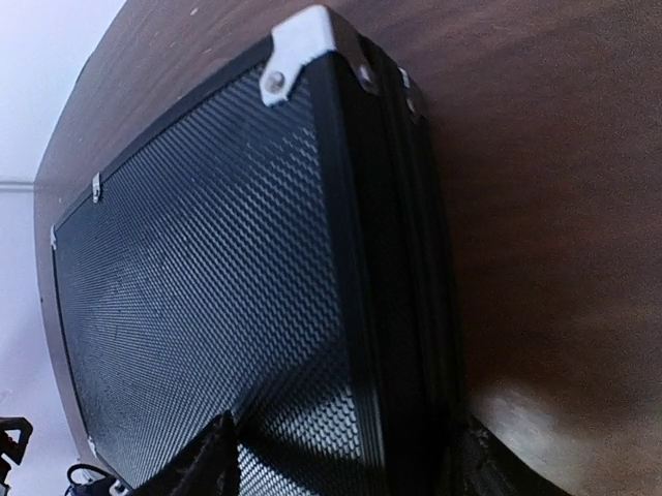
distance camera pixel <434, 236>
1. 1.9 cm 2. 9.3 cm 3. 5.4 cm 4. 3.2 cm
2.
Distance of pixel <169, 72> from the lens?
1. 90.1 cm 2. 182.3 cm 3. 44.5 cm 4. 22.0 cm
4.
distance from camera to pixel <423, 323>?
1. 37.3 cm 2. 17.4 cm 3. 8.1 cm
3.
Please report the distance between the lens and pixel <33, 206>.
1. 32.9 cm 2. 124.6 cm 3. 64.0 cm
3.
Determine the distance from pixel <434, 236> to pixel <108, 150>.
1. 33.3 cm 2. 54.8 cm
1.
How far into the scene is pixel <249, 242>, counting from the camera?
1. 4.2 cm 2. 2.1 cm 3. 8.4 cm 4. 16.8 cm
3.
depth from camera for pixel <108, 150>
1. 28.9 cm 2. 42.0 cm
1.
